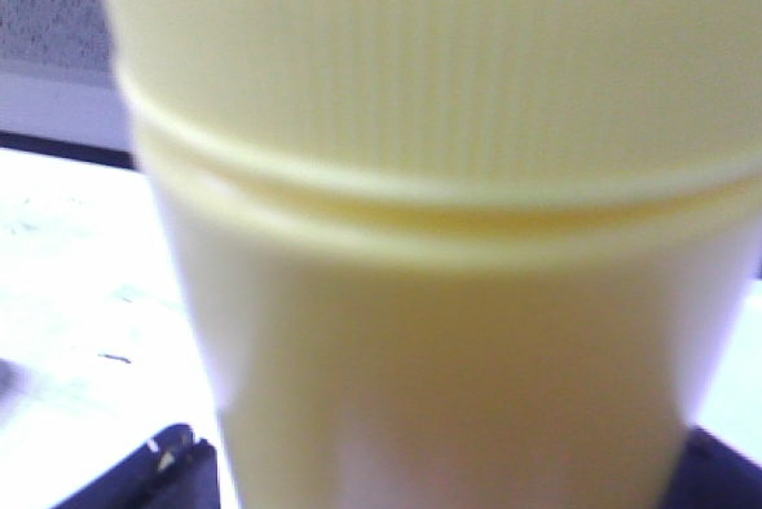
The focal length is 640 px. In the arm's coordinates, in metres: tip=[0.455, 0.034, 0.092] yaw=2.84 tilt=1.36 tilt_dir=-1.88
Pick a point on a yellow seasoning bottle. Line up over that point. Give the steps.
Yellow seasoning bottle: at (467, 223)
Going straight down, the gripper lands at: (426, 464)
Offset right in the picture ≈ 0.007 m
Offset up in the picture ≈ 0.018 m
Picture right, in the arm's axes = (cos(yaw), sin(yaw)) = (cos(2.84), sin(2.84)) = (-0.955, 0.297)
Picture up, in the arm's axes = (-sin(yaw), cos(yaw)) = (-0.297, -0.955)
Move = offset right × picture right + offset up × picture up = 0.007 × (-0.955, 0.297) + 0.018 × (-0.297, -0.955) = (-0.012, -0.015) m
Goal = tip + move = (0.455, 0.034) + (-0.012, -0.015) = (0.443, 0.019) m
Length of the move = √((-0.012)² + (-0.015)²) = 0.019 m
Lined up already (within 0.02 m)? 0.019 < 0.02, so yes
